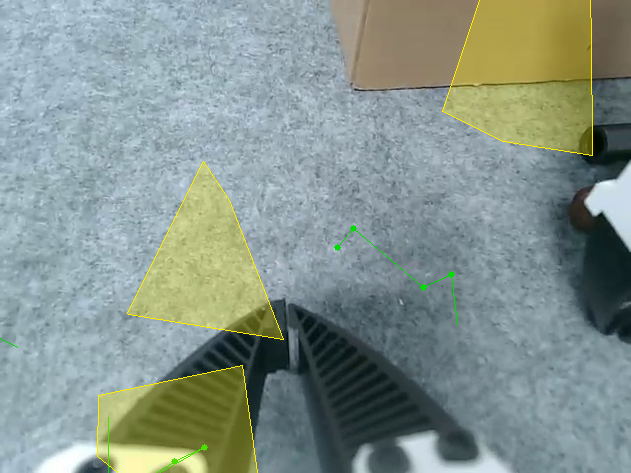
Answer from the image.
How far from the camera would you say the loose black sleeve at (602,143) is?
212 millimetres.
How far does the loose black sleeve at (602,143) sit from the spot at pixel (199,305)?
199 millimetres.
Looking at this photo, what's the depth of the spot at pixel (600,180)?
215 millimetres.
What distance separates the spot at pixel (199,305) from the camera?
175 millimetres.
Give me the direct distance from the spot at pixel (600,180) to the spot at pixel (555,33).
73 millimetres.
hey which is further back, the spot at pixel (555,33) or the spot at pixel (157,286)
The spot at pixel (555,33).
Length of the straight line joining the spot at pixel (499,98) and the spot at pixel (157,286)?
193 millimetres.
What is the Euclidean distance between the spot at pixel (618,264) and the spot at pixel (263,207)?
134 millimetres.
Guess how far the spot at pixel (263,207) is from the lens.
195 millimetres.
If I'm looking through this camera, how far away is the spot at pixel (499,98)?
235 millimetres.
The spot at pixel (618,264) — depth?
148 millimetres.
